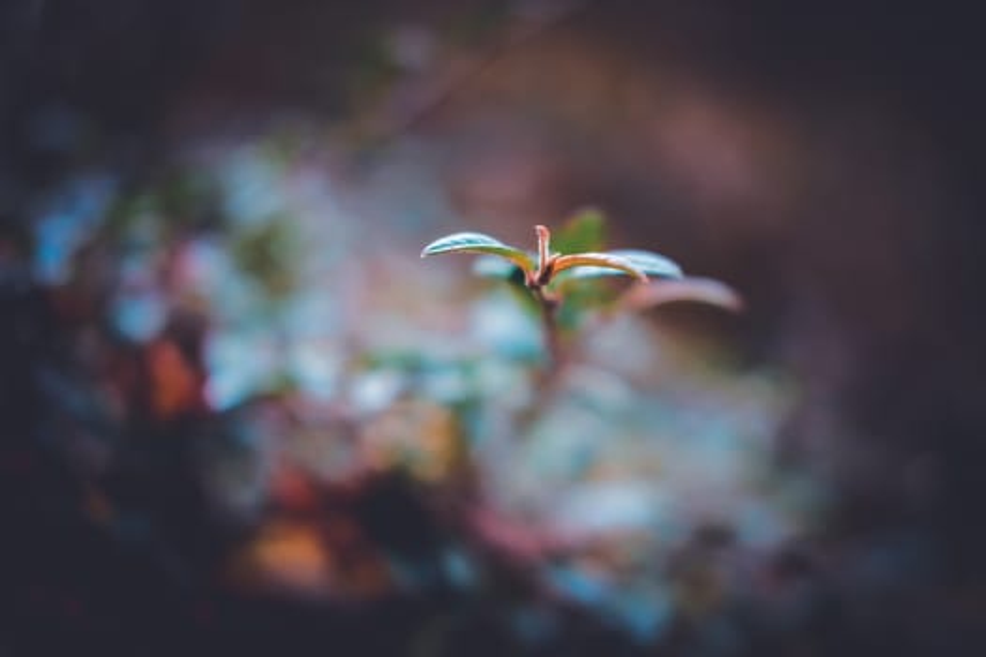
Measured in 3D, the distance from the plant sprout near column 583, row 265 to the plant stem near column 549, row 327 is 0.028 meters.
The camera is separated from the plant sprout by 0.100 meters.
